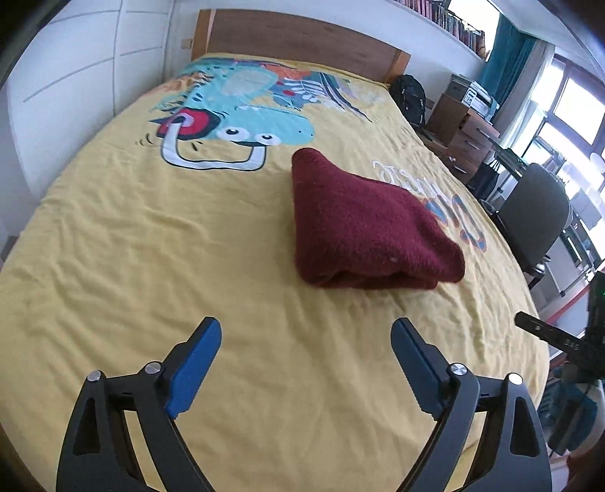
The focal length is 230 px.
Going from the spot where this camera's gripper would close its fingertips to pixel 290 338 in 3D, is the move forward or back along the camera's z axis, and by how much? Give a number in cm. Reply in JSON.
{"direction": "forward", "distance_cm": 11.9}

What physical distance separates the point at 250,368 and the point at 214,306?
0.082 meters

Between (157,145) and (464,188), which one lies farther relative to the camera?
(464,188)

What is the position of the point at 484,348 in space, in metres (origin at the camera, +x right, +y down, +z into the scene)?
(0.331, 0.174, 0.302)

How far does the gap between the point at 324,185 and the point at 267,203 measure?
106 millimetres

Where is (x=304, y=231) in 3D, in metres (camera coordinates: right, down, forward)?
(0.000, -0.026, 0.273)

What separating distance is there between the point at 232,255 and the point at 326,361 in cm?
17.7

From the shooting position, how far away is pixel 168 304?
0.761 feet

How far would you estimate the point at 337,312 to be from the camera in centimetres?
28.6

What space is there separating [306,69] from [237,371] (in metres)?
1.543

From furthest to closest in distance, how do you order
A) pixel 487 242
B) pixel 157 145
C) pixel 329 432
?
pixel 487 242, pixel 157 145, pixel 329 432

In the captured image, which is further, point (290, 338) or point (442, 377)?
point (290, 338)

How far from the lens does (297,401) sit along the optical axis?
0.684 feet

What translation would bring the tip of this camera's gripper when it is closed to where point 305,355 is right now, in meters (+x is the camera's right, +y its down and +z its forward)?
(0.002, 0.079, 0.112)

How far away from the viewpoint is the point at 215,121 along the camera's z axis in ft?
1.724

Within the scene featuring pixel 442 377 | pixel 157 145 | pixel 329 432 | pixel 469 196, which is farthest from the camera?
pixel 469 196

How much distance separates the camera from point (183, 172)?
0.373 m

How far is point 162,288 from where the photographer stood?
0.789ft

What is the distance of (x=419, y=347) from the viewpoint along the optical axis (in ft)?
0.274

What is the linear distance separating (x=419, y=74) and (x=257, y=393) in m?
2.143

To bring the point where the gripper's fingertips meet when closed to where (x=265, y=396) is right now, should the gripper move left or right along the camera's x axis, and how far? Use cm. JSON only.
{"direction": "left", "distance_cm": 4.0}

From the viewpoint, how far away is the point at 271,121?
600 mm

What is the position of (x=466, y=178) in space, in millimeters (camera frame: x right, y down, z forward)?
(1453, -673, 1620)

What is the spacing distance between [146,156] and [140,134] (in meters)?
0.152

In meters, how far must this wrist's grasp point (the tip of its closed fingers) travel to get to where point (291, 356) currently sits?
0.134

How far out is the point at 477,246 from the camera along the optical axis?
19.04 inches

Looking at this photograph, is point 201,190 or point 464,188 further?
point 464,188
